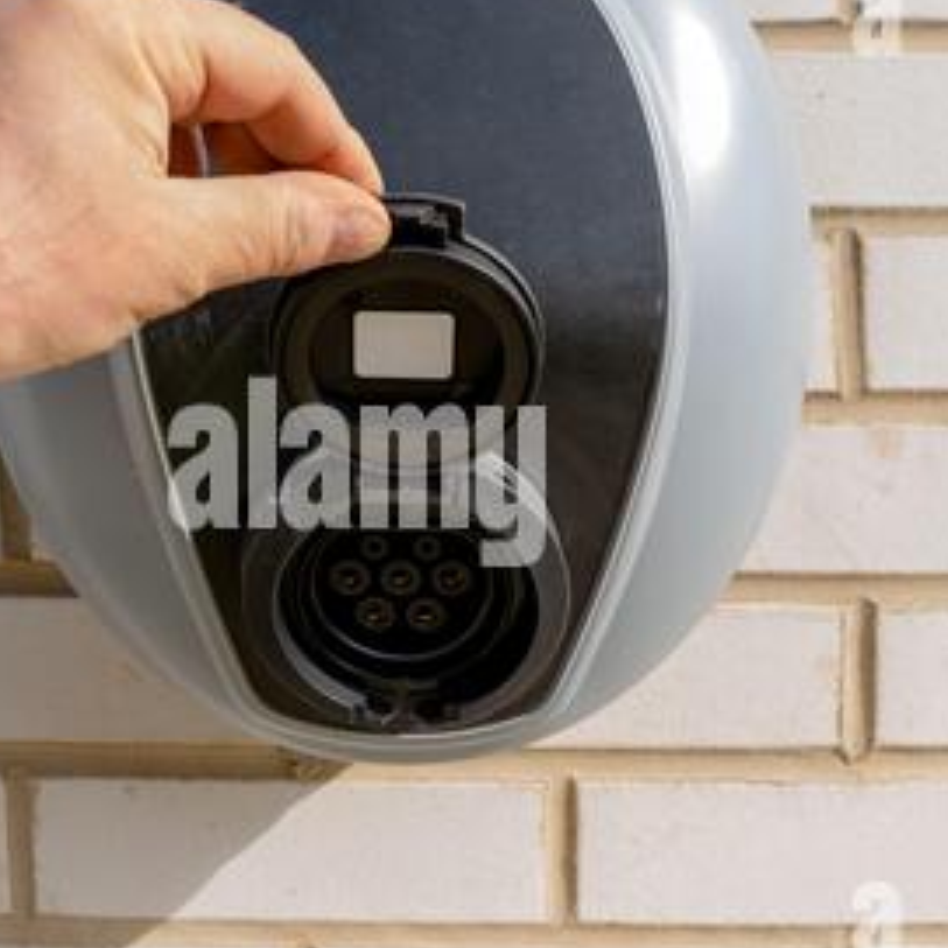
What length does the white brick at pixel (292,851) have (cm)? Use a full sentence. Lengthwise, the white brick at pixel (292,851) comes in at around 19.1 centimetres.
